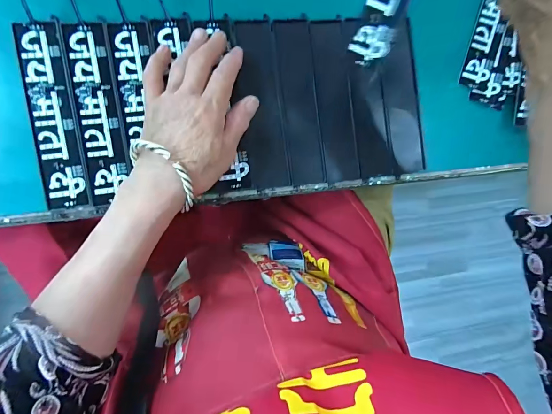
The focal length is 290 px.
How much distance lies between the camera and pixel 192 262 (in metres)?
0.349

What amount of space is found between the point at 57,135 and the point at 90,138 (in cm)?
2.9

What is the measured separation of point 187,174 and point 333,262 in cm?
19.5

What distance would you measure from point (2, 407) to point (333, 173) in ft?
1.036

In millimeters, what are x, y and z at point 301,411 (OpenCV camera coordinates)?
(16, 126, 179)

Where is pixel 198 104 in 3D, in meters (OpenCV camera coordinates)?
(-0.066, -0.087, 0.244)

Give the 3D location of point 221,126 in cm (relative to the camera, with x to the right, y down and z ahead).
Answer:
(-4.8, -7.2, 25.6)

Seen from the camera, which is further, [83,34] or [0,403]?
[83,34]

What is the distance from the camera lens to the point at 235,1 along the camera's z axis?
0.295m

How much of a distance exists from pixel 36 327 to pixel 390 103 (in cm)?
37.3

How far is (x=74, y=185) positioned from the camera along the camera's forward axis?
275 mm

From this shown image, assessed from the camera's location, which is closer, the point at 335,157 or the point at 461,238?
the point at 335,157

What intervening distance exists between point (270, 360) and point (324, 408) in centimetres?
6.7

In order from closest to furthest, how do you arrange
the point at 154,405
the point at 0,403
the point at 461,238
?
the point at 0,403 < the point at 154,405 < the point at 461,238

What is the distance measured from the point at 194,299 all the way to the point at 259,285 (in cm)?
7.3

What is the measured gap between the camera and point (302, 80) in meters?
0.304

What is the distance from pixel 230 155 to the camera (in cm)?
26.9

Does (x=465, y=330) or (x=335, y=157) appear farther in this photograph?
(x=465, y=330)

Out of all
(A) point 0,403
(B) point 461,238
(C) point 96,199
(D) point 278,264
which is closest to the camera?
(A) point 0,403

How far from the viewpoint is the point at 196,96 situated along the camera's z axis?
0.806 ft

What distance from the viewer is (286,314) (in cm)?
27.5

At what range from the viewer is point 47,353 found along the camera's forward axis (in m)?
0.198

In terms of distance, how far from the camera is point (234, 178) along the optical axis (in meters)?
0.298
